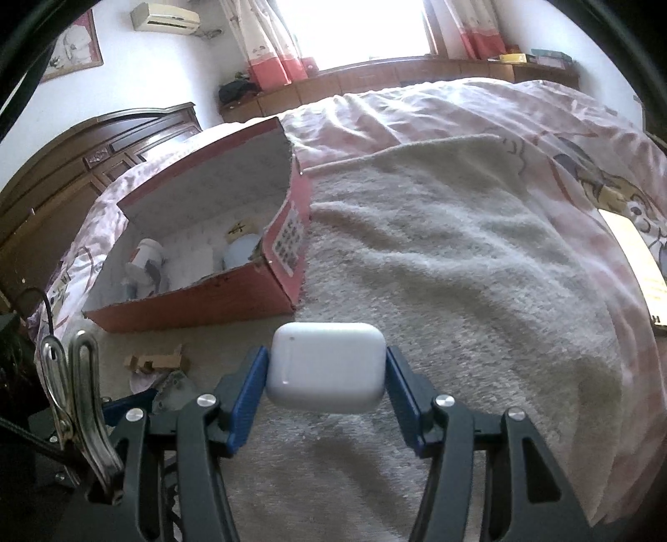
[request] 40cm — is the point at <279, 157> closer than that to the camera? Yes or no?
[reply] Yes.
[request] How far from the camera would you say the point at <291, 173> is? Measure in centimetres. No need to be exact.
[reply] Roughly 19cm.
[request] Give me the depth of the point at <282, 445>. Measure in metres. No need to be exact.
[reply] Roughly 0.12m.
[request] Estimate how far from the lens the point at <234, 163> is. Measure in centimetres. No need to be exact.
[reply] Roughly 24cm.
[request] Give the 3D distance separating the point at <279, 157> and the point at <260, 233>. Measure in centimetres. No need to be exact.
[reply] Roughly 8cm.
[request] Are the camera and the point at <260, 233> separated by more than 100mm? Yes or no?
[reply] Yes.
